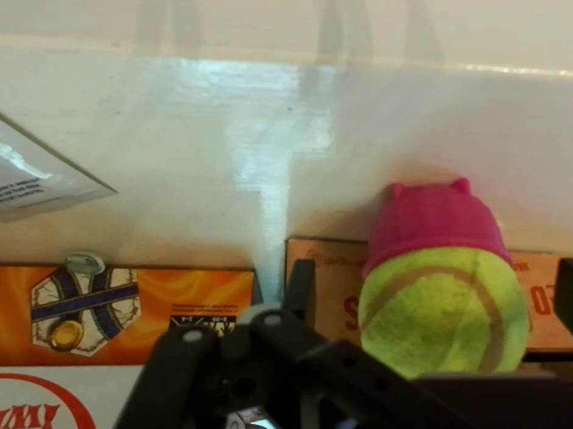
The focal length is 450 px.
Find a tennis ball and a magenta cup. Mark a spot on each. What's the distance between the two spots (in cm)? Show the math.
Tennis ball: pixel (443, 312), depth ~ 14.9 cm
Magenta cup: pixel (435, 217), depth ~ 16.3 cm
Difference across the image ~ 3.2 cm
Depth difference = 16.3 - 14.9 = 1.4 cm
Straight-line distance = sqrt(difference across the image**2 + depth difference**2) = sqrt(3.2**2 + 1.4**2) = 3.5 cm
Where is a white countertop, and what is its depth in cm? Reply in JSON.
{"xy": [193, 204], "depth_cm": 19.2}
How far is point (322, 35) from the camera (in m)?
0.131
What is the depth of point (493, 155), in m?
0.168
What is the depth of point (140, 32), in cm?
12.5
